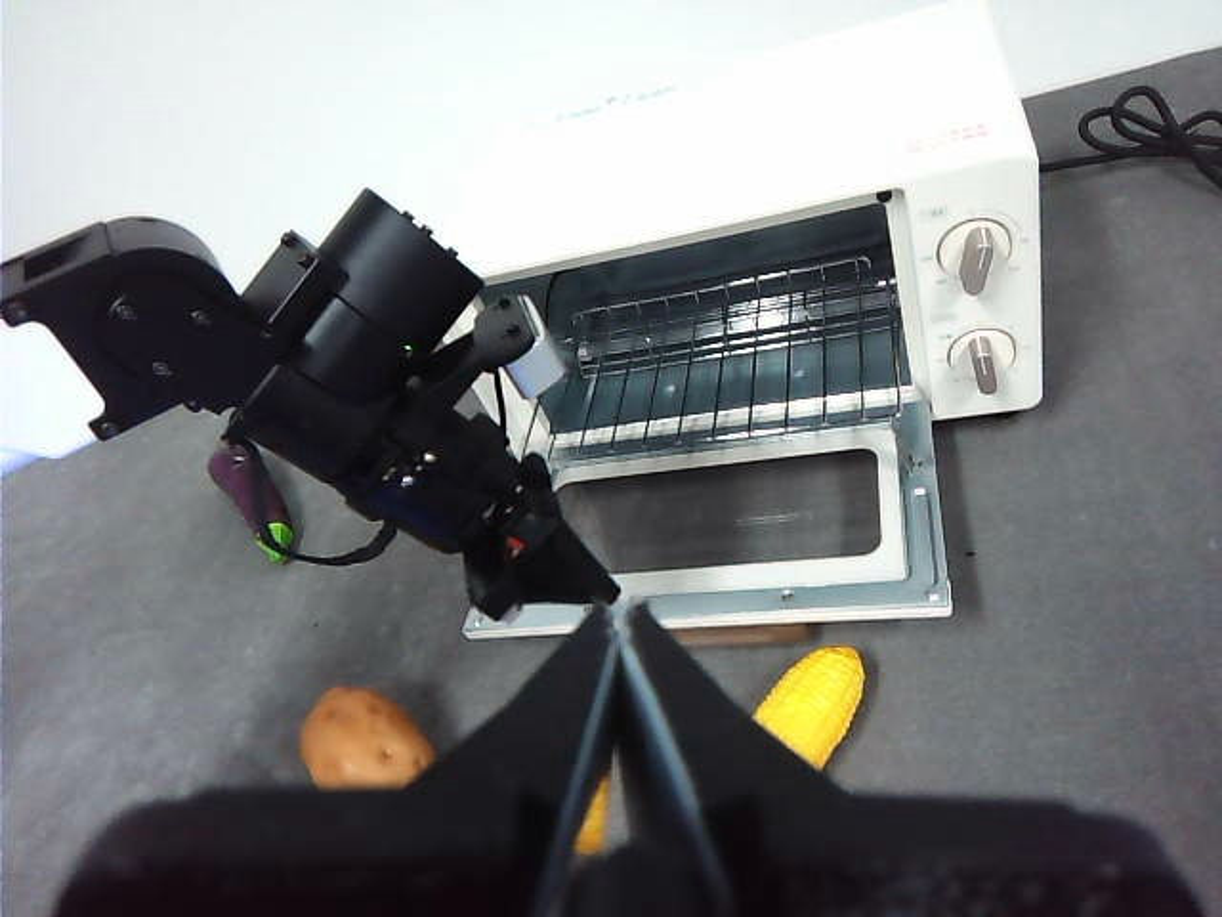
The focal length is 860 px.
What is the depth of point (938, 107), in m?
0.470
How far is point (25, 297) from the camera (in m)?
0.287
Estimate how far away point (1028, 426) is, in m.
0.560
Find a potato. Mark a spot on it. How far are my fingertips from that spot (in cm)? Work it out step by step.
Where the fingertips would meet: at (626, 621), depth ≈ 13.4 cm
Potato: at (367, 742), depth ≈ 49.6 cm
Ahead = object depth − fingertip depth = 49.6 − 13.4 = 36.2 cm
Right of the fingertips ≈ -14.9 cm
Down from the fingertips ≈ 13.9 cm
Distance = √(ahead² + right² + down²) = √(36.2² + (-14.9)² + 13.9²) = 41.5 cm
